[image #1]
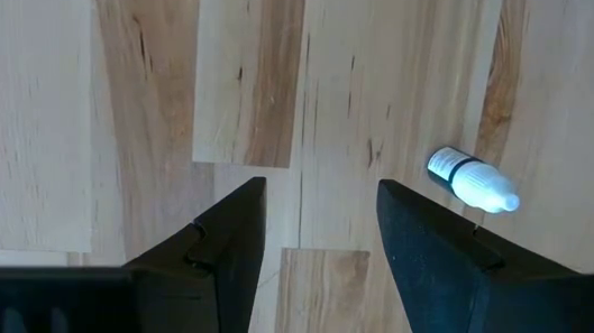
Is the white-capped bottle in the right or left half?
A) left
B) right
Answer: B)
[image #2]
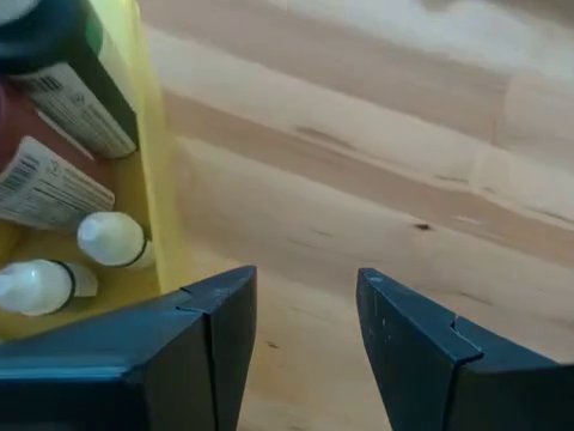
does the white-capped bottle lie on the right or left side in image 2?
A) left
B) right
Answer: A)
